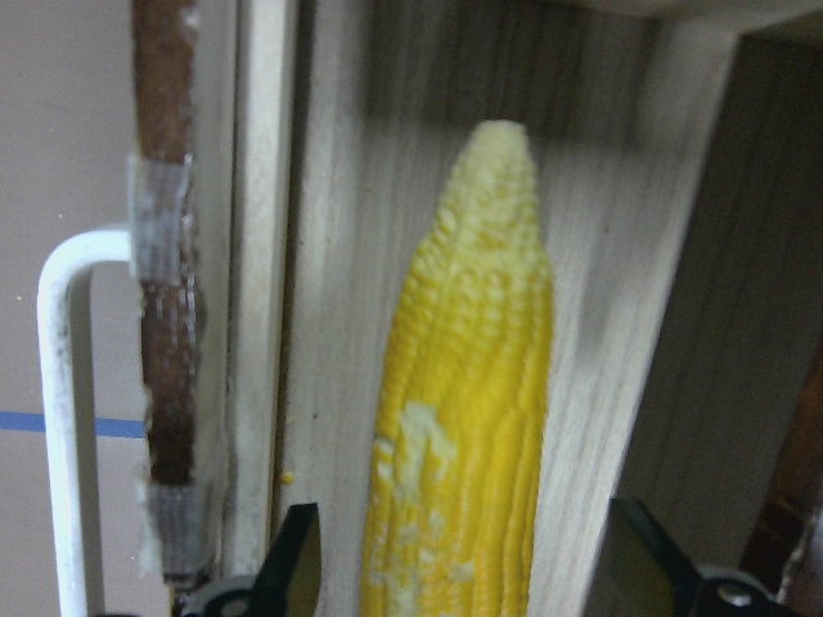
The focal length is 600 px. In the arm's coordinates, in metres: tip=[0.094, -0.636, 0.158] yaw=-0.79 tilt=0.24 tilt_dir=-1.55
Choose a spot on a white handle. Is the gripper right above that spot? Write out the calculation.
White handle: at (64, 330)
Spot straight below the gripper: (461, 524)
Offset right in the image ≈ -0.094 m
Offset up in the image ≈ 0.058 m
Image right, in the arm's axes = (cos(yaw), sin(yaw)) = (cos(-0.79), sin(-0.79)) = (0.704, -0.710)
Image up, in the arm's axes = (-sin(yaw), cos(yaw)) = (0.710, 0.704)
Move = offset right * image right + offset up * image up = -0.094 * (0.704, -0.710) + 0.058 * (0.710, 0.704) = (-0.025, 0.108) m
New position = tip + move = (0.094, -0.636) + (-0.025, 0.108) = (0.069, -0.528) m
Length of the move = sqrt((-0.025)^2 + 0.108^2) = 0.111 m
Lined up (within 0.02 m)? 0.111 >= 0.02, so no
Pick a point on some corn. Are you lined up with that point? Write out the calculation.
Corn: at (461, 417)
Spot straight below the gripper: (461, 524)
Offset right in the image ≈ -0.003 m
Offset up in the image ≈ 0.037 m
Image right, in the arm's axes = (cos(yaw), sin(yaw)) = (cos(-0.79), sin(-0.79)) = (0.704, -0.710)
Image up, in the arm's axes = (-sin(yaw), cos(yaw)) = (0.710, 0.704)
Move = offset right * image right + offset up * image up = -0.003 * (0.704, -0.710) + 0.037 * (0.710, 0.704) = (0.024, 0.028) m
New position = tip + move = (0.094, -0.636) + (0.024, 0.028) = (0.118, -0.608) m
Length of the move = sqrt(0.024^2 + 0.028^2) = 0.037 m
Lined up (within 0.02 m)? 0.037 >= 0.02, so no
